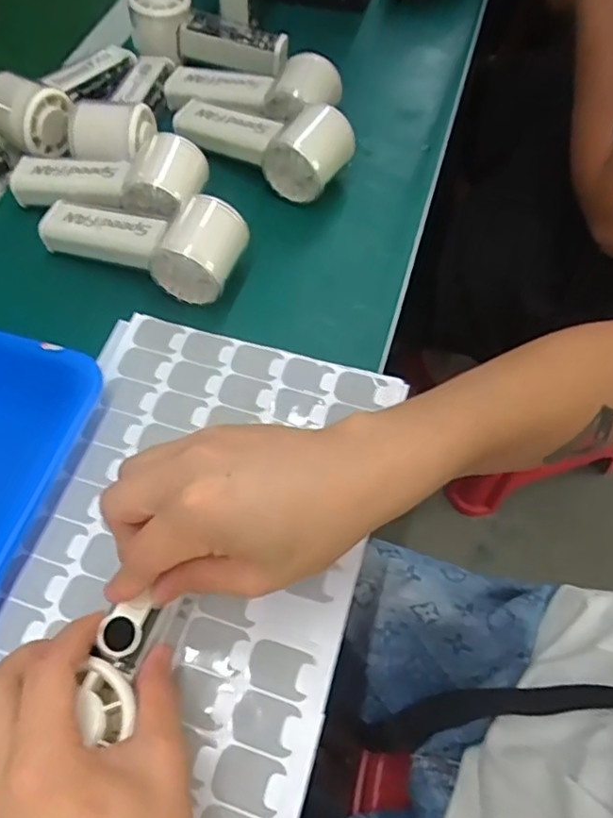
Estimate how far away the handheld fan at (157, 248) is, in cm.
45.1
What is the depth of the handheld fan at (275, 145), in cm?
51.2
